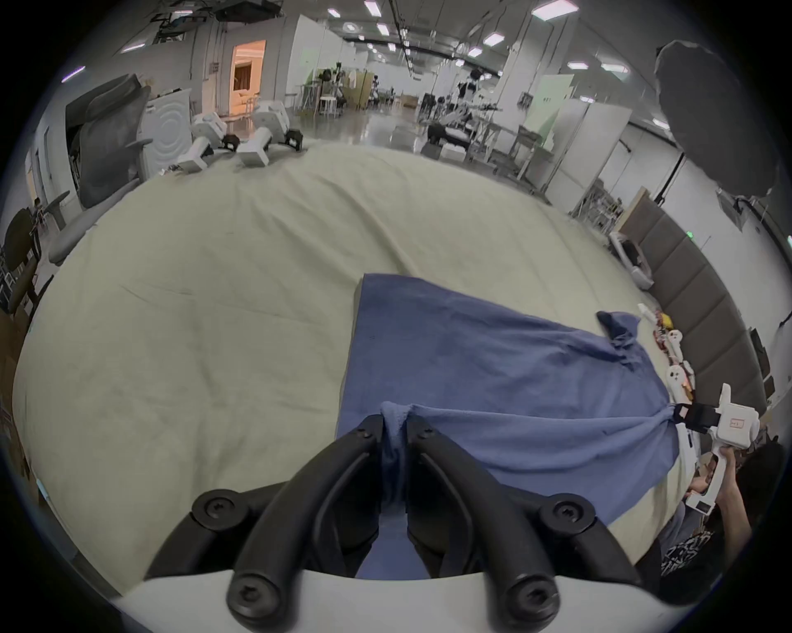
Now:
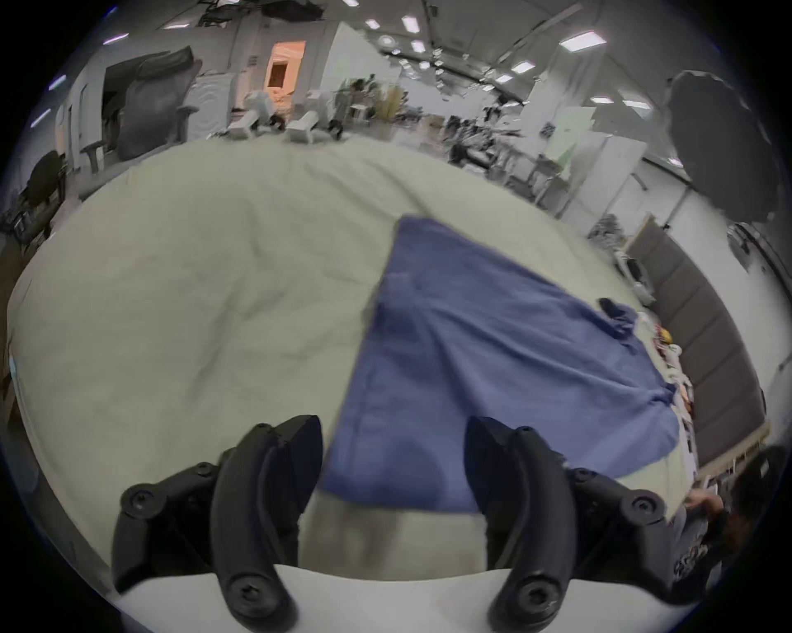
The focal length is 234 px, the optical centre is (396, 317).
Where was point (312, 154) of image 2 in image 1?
[264, 184]
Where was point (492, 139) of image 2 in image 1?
[469, 114]
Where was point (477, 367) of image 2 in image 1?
hidden
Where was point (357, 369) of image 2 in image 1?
hidden
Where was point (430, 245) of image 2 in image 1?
[398, 321]
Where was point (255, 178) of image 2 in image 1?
[199, 246]
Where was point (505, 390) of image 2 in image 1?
hidden
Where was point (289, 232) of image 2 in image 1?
[237, 341]
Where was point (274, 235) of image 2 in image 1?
[222, 350]
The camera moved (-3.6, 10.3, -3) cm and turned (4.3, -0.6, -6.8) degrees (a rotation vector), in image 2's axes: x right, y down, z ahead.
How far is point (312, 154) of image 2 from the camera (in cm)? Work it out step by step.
Same point in image 1: (264, 184)
Lens distortion: too large to triangulate
Depth by eye ≈ 40.0 cm
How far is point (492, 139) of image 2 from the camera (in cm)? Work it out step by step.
Same point in image 1: (469, 114)
Lens distortion: too large to triangulate
Depth by eye ≈ 292.0 cm
